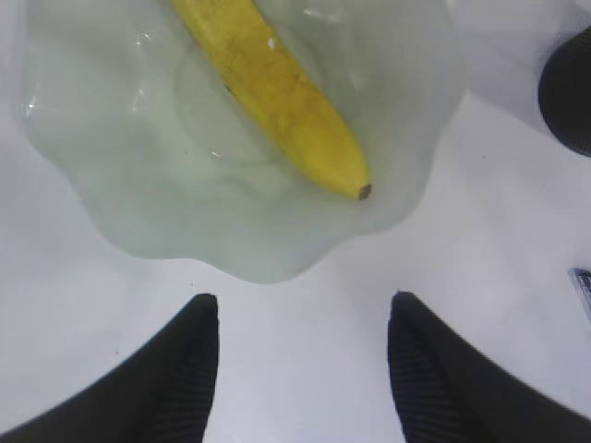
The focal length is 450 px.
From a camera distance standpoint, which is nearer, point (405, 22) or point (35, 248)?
point (405, 22)

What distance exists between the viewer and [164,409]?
0.077 metres

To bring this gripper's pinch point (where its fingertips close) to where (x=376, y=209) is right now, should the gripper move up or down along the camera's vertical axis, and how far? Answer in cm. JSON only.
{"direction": "up", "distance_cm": 3.0}

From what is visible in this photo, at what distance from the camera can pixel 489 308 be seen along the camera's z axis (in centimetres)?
27.7

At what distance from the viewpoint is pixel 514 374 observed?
276mm

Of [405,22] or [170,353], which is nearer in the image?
[170,353]

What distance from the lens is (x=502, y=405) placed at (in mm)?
70

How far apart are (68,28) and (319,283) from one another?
0.195 metres

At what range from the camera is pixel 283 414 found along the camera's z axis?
0.270m

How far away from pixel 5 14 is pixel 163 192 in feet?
0.492

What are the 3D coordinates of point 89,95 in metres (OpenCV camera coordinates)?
(-0.112, -0.060, 0.247)

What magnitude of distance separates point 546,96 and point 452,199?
0.085 meters

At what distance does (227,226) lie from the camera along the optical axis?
0.263 meters

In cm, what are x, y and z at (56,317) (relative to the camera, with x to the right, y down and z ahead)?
(-14.2, 6.5, 27.1)

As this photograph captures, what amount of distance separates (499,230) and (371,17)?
5.82 inches

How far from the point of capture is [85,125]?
0.795 ft

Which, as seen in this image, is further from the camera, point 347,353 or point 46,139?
point 347,353

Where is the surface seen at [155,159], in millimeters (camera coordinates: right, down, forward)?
(-83, -28, 268)

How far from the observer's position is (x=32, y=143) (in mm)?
221

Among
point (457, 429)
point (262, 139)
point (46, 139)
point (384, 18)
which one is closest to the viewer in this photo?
point (457, 429)

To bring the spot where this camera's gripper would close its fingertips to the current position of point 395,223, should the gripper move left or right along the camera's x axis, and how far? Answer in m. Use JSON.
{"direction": "right", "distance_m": 0.049}

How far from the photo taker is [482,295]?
277 millimetres

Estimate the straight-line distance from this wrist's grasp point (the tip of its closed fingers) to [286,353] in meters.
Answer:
0.162

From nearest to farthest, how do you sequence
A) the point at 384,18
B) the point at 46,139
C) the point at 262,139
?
the point at 46,139 → the point at 384,18 → the point at 262,139

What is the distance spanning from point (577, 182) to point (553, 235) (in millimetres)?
37

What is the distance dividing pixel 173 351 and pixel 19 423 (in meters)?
0.246

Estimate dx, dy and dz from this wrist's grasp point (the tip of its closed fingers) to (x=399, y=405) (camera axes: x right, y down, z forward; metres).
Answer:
(0.023, 0.016, -0.010)
